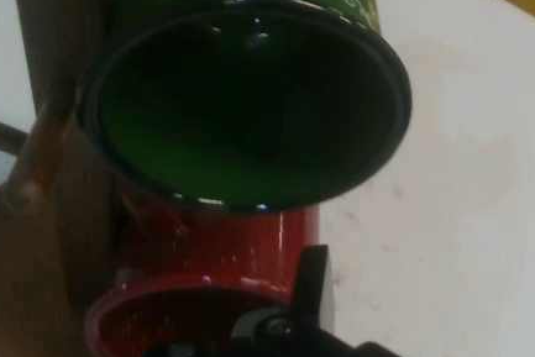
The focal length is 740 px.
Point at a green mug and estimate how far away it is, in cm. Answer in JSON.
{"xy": [245, 89], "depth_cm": 26.4}
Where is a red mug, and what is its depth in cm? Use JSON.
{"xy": [193, 272], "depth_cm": 27.5}
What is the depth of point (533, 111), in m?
0.548
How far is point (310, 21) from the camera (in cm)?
18.4
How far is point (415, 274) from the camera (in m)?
0.450
